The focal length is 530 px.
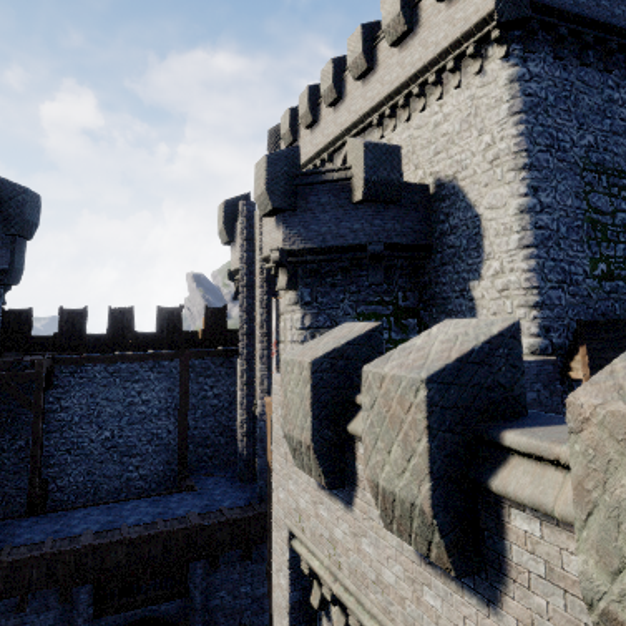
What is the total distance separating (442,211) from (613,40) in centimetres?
703

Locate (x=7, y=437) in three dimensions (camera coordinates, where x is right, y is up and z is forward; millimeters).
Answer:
(-11557, -4547, 22221)

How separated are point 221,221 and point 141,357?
6711 mm

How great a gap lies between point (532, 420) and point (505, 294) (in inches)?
370

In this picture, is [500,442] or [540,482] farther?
[500,442]

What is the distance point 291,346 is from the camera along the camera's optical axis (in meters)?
18.2

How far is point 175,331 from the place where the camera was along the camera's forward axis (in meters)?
25.4

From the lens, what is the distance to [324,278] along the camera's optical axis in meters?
17.5

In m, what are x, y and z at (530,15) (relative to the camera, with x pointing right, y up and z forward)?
(5.71, 7.79, 12.60)

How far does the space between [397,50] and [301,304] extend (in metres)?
9.77

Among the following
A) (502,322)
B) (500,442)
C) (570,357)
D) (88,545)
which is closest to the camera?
(500,442)

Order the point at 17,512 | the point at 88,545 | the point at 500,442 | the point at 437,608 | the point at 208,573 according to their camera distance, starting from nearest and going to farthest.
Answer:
the point at 500,442 → the point at 437,608 → the point at 88,545 → the point at 208,573 → the point at 17,512

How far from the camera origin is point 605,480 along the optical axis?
10.4 feet

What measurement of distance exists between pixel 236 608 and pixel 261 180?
13.5 m

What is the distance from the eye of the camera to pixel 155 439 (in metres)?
24.1

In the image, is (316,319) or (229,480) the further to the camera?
(229,480)

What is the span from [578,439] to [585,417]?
0.16m

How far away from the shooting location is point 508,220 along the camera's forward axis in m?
13.6

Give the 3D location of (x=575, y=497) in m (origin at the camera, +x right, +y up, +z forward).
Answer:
(1.66, -1.14, 3.40)

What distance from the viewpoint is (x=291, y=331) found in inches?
714

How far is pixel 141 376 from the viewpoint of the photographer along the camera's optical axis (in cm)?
2393

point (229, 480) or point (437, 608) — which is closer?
point (437, 608)

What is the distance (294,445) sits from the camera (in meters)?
8.64
